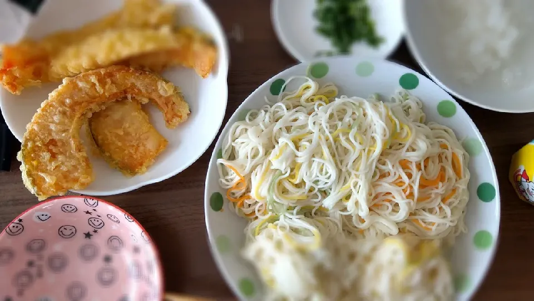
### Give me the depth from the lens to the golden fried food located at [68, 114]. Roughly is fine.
0.44 m.

